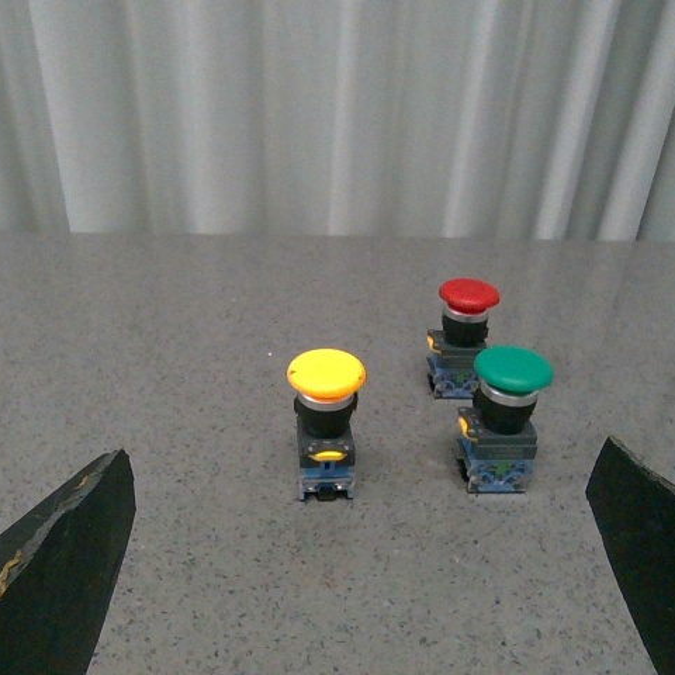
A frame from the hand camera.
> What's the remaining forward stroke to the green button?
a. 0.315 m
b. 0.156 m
b. 0.156 m
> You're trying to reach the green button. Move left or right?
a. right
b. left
a. right
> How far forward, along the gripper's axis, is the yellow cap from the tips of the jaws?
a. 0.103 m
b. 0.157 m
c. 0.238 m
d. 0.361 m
b. 0.157 m
